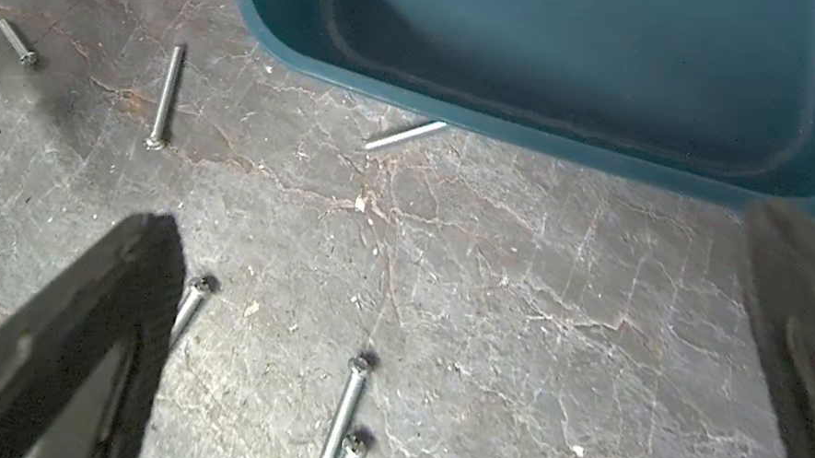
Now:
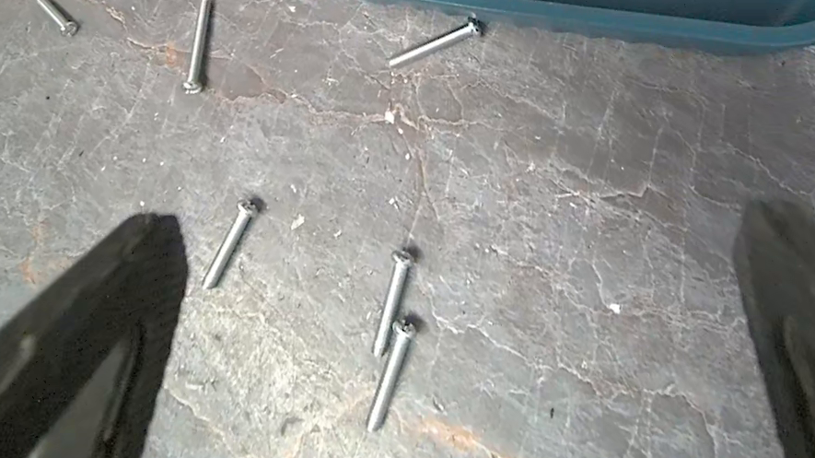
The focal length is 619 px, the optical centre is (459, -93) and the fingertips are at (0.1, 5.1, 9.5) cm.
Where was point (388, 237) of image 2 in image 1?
[346, 339]
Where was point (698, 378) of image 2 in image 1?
out of view
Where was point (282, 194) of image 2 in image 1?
[238, 275]
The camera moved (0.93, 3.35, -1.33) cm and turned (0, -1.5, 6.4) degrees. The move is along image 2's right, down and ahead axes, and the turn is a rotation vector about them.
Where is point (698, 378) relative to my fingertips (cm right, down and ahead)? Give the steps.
In image 1: out of view, so can't triangulate
Depth by eye ≈ 21.3 cm
Right of the camera ≈ 8.3 cm
Down from the camera ≈ 15.2 cm
Offset = (right, down, depth) - fingertips = (8.3, 15.2, 21.3) - (0.1, 5.1, 9.5) = (8.2, 10.1, 11.8) cm
If I closed now, would that point be between the fingertips? no
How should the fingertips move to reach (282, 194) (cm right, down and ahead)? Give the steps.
In image 1: (238, 275)
Lens distortion: small
Corrected for the turn = (238, 275) rotated by (0, 1.5, -6.4) degrees = (298, 293)
Shift in y = 293 - 194 = 99 px
Pixels from centre = 293 - (-93) = 386 px
Depth = (focal length * move down - pixels from centre * move ahead) / shift = (619 * 3.35 - 386 * (-1.33)) / 99 = (2073.65 - (-513.38)) / 99 = 2587.03 / 99 = 26.1 cm
Right of the camera ≈ -7.5 cm
Down from the camera ≈ 11.3 cm
Offset = (right, down, depth) - fingertips = (-7.5, 11.3, 26.1) - (0.1, 5.1, 9.5) = (-7.6, 6.2, 16.6) cm
If I closed now, would that point be between the fingertips? no
